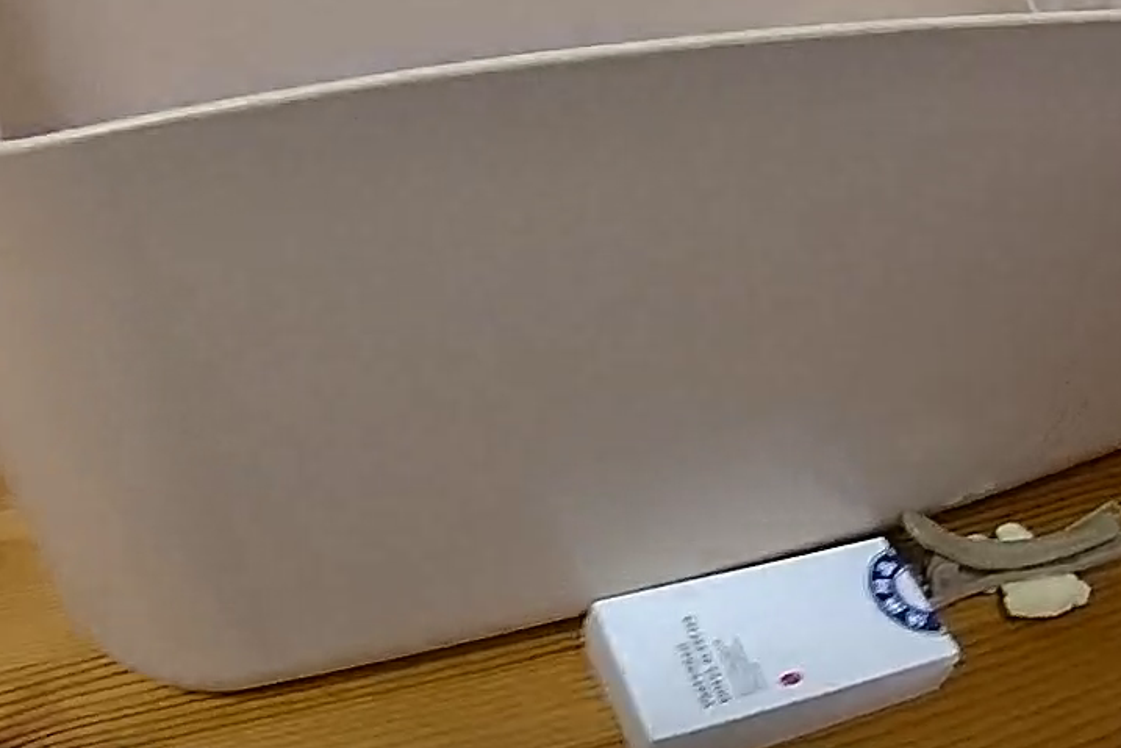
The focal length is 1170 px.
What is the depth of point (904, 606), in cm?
20.5
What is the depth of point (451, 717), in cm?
20.8
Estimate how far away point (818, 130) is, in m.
0.144
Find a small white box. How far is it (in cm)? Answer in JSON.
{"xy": [735, 662], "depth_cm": 19.7}
